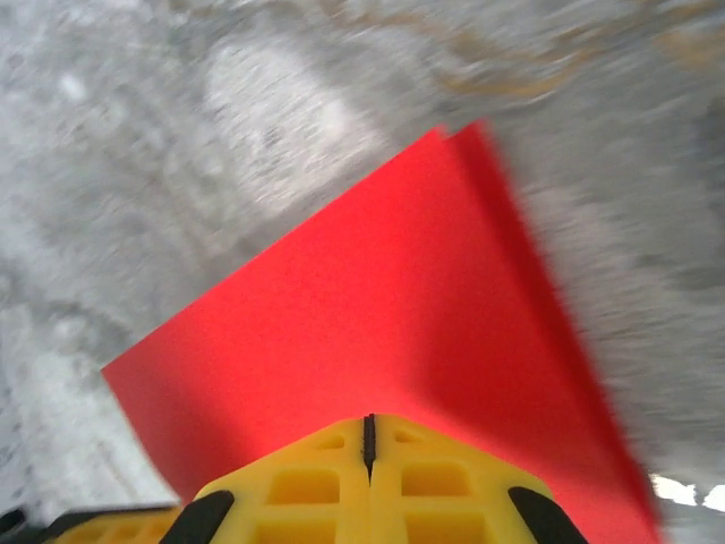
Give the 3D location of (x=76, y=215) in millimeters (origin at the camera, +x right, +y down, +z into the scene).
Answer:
(-181, -36, 276)

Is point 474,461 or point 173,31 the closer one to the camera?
point 474,461

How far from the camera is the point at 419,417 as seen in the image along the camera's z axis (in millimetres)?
114

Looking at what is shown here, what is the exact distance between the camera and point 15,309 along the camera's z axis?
447mm

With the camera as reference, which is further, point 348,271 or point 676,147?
point 348,271

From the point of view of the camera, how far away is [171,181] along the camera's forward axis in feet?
0.623

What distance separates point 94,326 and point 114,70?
0.560 feet

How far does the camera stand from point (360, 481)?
0.065 m

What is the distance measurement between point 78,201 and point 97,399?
14.8cm

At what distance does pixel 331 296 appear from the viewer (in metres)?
0.126

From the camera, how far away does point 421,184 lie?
106 millimetres

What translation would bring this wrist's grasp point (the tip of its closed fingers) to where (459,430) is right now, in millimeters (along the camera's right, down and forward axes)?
(22, 3, 14)

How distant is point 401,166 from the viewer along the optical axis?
10.9 centimetres

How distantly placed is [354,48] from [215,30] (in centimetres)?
6.5

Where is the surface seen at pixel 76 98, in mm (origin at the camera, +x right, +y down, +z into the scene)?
(-157, -96, 240)

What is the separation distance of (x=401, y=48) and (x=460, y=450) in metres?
0.090

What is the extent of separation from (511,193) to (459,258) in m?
0.018

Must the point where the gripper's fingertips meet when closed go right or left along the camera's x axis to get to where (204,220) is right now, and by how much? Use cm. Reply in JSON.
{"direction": "left", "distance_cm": 6.6}

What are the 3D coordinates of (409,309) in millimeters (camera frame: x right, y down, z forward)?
(11, 9, 111)

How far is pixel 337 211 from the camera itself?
4.87 inches

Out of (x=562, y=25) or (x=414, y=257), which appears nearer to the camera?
(x=562, y=25)

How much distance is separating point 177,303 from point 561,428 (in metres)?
0.175

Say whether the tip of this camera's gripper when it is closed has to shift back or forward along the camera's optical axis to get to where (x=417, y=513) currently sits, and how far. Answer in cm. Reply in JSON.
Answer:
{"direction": "back", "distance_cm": 3.6}

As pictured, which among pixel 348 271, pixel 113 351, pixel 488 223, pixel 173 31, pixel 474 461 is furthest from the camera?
pixel 113 351

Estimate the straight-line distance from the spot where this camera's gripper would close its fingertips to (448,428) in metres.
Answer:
0.025

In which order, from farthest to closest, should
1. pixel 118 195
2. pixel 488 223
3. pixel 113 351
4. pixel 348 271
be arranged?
1. pixel 113 351
2. pixel 118 195
3. pixel 348 271
4. pixel 488 223

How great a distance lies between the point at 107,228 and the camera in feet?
0.812
